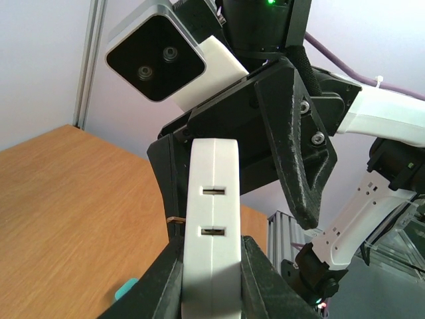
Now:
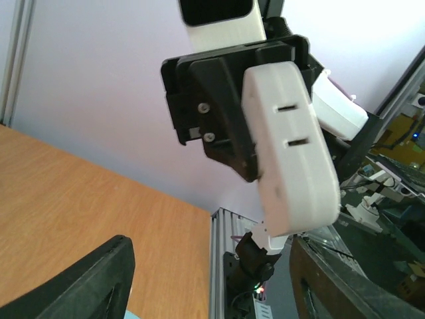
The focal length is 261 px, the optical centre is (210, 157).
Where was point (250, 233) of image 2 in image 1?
[310, 244]
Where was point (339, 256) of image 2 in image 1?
[416, 274]
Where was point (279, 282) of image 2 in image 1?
[344, 297]
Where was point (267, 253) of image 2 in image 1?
[330, 268]
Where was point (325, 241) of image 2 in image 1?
[397, 254]
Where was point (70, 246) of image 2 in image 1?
[133, 245]
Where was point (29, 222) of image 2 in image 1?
[98, 220]
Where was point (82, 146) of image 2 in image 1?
[144, 146]
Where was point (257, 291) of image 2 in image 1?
[319, 306]
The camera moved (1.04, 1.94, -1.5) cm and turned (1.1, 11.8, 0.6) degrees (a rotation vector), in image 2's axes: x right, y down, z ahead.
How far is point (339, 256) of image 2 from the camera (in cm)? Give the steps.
In image 1: (416, 274)
Lens distortion: small
Corrected for the turn = (416, 274) rotated by (-1.1, -11.8, -0.6) degrees = (342, 263)
Disparity in y = 263 - 256 = 7 px, too small to triangulate
Depth: about 97.1 cm
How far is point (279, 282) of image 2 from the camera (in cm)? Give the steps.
In image 1: (344, 297)
Lens distortion: small
Corrected for the turn = (344, 297) rotated by (-1.1, -11.8, -0.6) degrees = (284, 291)
Disparity in y = 291 - 282 = 9 px, too small to triangulate
Depth: about 70.1 cm
